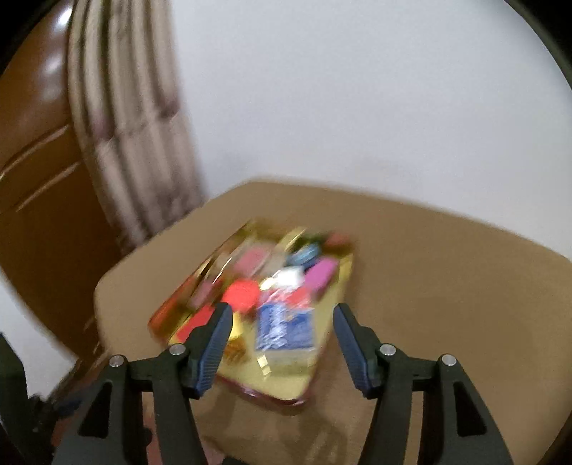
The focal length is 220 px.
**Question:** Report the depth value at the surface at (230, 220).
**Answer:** Approximately 48.0 centimeters.

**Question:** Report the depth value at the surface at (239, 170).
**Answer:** Approximately 74.6 centimeters.

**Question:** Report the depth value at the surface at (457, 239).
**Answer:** Approximately 35.6 centimeters.

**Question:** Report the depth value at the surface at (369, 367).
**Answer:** Approximately 6.8 centimeters.

